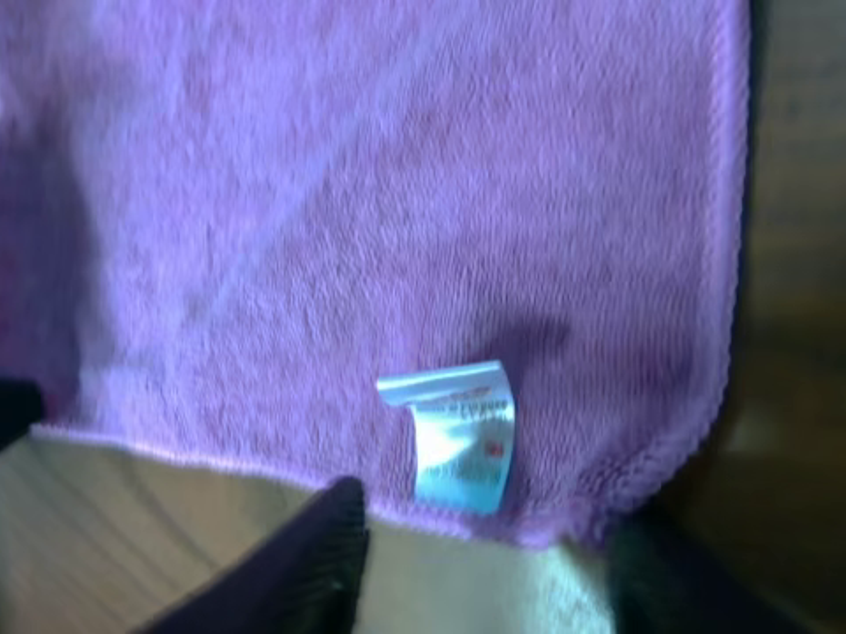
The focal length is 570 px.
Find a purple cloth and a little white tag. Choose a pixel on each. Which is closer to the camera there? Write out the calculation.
Purple cloth: pixel (321, 194), depth: about 12.8 cm
Little white tag: pixel (459, 398), depth: about 10.5 cm
Comparison: 10.5 < 12.8
Answer: little white tag
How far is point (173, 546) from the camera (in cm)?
18.2
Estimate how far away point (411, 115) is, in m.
0.113
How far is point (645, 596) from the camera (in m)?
0.074
